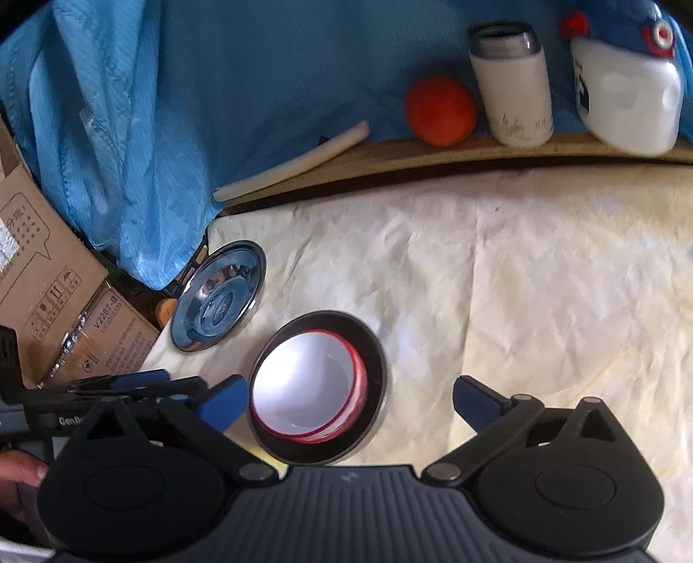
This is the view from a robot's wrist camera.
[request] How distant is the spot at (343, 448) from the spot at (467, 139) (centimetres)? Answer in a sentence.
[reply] The distance from the spot at (467, 139) to the spot at (343, 448) is 29.3 cm.
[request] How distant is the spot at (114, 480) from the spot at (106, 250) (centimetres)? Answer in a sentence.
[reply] The distance from the spot at (106, 250) to the spot at (114, 480) is 39.0 cm.
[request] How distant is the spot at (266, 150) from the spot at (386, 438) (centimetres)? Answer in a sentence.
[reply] The distance from the spot at (386, 438) to the spot at (266, 150) is 38.3 cm.
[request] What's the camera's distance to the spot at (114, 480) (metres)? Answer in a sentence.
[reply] In camera coordinates, the spot at (114, 480) has a depth of 0.043 m.
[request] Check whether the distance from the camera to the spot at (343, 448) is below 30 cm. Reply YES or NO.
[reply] YES
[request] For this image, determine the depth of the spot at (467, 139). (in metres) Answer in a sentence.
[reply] The spot at (467, 139) is at a depth of 0.275 m.
